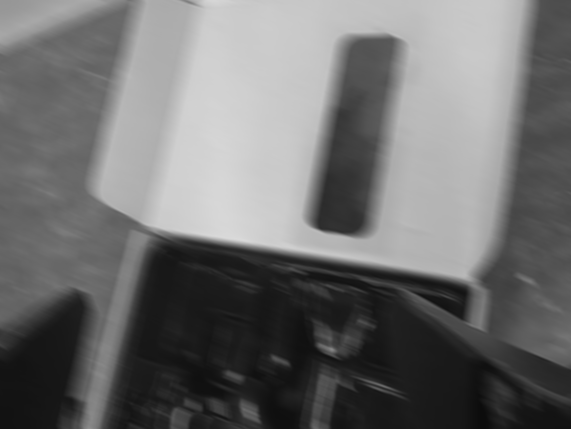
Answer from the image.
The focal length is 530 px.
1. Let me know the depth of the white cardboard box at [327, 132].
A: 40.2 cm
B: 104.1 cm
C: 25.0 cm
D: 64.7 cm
A
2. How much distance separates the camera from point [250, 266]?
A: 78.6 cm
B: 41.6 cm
B
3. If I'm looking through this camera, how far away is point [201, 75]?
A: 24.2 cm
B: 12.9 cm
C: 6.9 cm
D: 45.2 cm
D
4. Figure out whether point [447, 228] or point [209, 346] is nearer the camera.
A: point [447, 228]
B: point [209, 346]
A
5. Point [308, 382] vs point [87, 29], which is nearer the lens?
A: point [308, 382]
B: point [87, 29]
A
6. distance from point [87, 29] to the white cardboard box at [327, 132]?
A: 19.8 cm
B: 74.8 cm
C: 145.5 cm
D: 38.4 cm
D
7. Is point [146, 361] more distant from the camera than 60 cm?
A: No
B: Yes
A
